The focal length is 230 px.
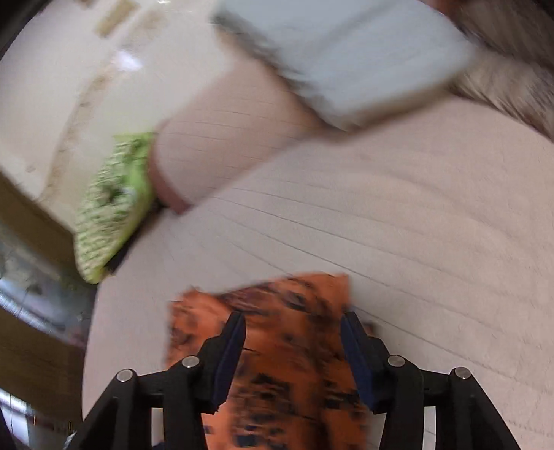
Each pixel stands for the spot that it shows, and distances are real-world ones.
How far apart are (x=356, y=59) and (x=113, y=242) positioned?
2.371 feet

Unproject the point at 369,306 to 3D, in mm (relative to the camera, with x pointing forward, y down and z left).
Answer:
(210, 80, -93)

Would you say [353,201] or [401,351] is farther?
[353,201]

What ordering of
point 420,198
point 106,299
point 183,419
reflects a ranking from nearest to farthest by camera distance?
1. point 183,419
2. point 420,198
3. point 106,299

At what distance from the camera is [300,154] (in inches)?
17.65

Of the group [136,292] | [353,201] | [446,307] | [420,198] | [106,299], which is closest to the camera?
[446,307]

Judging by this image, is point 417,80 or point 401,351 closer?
point 401,351

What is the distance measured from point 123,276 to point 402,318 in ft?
2.467

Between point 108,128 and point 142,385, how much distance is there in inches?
39.44

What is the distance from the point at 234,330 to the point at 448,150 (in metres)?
0.341

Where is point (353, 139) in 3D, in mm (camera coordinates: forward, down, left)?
(382, -155, -133)

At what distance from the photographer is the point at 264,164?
51.5 centimetres

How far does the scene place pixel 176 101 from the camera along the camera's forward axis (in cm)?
67.8

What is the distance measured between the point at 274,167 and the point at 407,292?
1.182 feet

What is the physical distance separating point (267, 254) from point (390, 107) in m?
0.295

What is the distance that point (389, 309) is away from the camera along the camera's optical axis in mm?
197

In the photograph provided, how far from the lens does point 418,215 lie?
233mm

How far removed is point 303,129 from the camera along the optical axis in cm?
47.2

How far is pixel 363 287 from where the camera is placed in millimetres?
227

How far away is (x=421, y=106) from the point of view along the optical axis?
1.093 feet

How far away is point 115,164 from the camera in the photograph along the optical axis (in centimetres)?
56.3

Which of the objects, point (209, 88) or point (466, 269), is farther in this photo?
point (209, 88)

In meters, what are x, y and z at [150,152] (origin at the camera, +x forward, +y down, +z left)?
(0.594, -0.222, 0.372)
